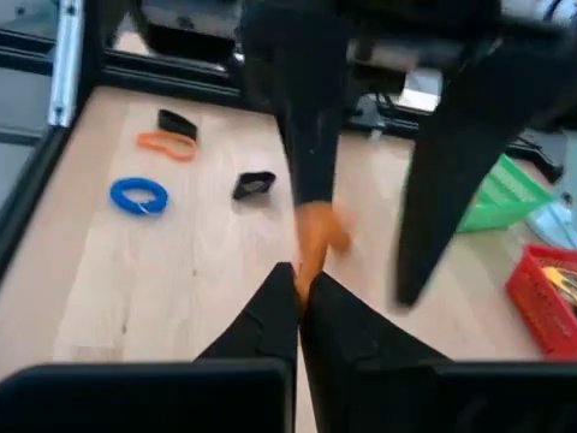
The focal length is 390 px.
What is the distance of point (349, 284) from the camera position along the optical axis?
1.256 feet

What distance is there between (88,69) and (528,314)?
574 millimetres

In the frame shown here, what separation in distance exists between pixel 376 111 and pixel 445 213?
1.776ft

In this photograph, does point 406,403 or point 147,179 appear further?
point 147,179

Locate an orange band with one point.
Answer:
[166, 143]

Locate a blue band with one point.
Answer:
[140,196]

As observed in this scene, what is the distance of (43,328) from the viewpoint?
0.879 feet

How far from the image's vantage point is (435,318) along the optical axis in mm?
383

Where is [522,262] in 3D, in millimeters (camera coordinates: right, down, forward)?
(239, 48, 415)

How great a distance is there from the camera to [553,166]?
2.240 feet

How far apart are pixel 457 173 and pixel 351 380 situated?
7.0 cm

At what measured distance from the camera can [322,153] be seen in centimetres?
10.7

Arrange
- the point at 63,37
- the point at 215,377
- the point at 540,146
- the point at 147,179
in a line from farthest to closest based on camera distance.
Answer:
1. the point at 540,146
2. the point at 63,37
3. the point at 147,179
4. the point at 215,377

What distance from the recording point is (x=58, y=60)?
1.386 feet

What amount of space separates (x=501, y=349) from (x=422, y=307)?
0.080 meters

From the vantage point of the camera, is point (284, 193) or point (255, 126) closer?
point (284, 193)

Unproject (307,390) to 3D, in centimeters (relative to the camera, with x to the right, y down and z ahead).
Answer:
(1.3, 13.1, 29.4)

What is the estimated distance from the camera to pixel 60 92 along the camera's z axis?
1.388 feet

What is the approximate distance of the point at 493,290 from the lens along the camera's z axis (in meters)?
0.435
